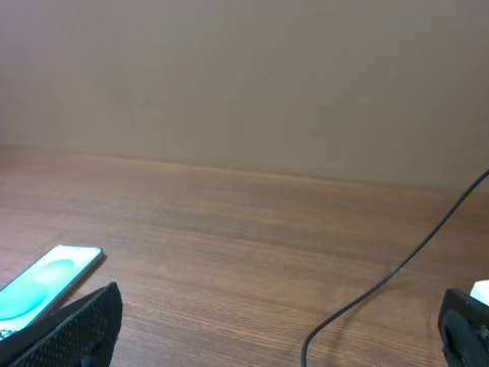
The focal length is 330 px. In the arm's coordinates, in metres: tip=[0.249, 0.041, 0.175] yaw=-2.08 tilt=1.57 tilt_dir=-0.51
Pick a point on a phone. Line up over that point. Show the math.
Phone: pixel (32, 294)
Where the gripper would land: below the picture
Gap right in the picture ~ -0.259 m
Gap up in the picture ~ 0.187 m
Picture right, in the arm's axes = (cos(yaw), sin(yaw)) = (cos(-2.08), sin(-2.08)) = (-0.487, -0.873)
Picture up, in the arm's axes = (-sin(yaw), cos(yaw)) = (0.873, -0.487)
Move = gap right * picture right + gap up * picture up = -0.259 * (-0.487, -0.873) + 0.187 * (0.873, -0.487) = (0.289, 0.135) m
New position = tip + move = (0.249, 0.041) + (0.289, 0.135) = (0.538, 0.176) m
Distance to move = sqrt(0.289**2 + 0.135**2) = 0.319 m
Lined up already (within 0.02 m)? 0.319 >= 0.02, so no
